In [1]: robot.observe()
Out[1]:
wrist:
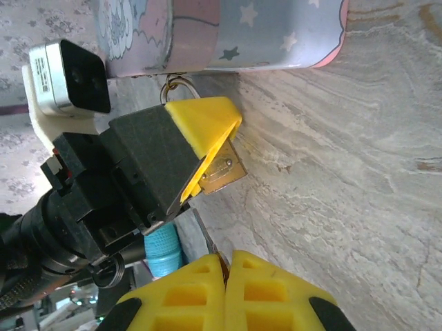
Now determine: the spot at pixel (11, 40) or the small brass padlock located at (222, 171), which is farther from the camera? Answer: The spot at pixel (11, 40).
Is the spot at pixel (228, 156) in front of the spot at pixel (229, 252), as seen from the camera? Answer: Yes.
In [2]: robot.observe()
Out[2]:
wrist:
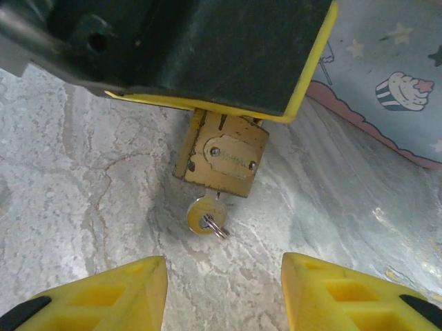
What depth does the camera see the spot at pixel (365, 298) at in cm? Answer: 6.7 cm.
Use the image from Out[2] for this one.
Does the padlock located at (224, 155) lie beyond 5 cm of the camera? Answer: Yes.
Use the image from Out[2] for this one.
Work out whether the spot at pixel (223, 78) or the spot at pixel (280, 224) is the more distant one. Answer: The spot at pixel (280, 224).
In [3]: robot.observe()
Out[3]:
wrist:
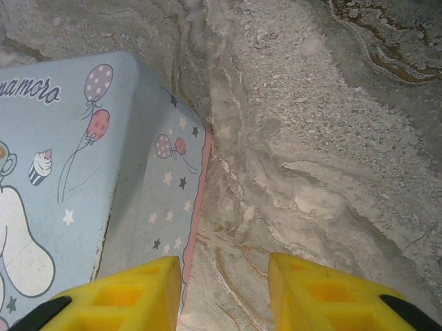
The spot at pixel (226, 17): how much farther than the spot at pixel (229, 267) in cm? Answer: 4.1 cm.
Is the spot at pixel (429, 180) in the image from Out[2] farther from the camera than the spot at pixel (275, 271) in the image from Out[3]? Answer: Yes.
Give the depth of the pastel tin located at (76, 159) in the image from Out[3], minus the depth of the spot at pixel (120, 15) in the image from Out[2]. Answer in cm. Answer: 5.8 cm.
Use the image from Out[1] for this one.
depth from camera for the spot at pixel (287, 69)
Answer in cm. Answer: 13.8 cm.
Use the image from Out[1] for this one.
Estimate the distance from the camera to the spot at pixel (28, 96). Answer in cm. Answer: 15.7 cm.
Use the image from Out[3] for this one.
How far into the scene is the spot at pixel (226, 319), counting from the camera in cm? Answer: 14.3 cm.
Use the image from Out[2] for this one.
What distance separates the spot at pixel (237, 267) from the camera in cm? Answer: 10.2 cm.
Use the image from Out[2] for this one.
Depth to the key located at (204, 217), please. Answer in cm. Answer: 10.1 cm.
